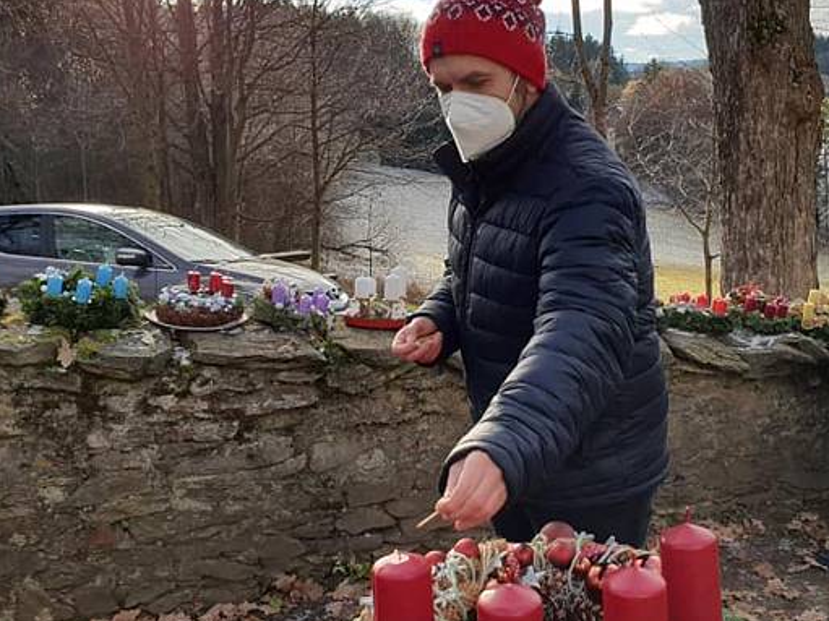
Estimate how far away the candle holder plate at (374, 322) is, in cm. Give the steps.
Edge pixels: (344, 322), (403, 325)
Physical size ≈ 26.4 cm
Apparent size = √((403 − 344)² + (325 − 322)²) = 59 px
Focal length ≈ 860 px
Distance = focal length × physical size / apparent size = 860 × 26.4 / 59 = 384.8 cm
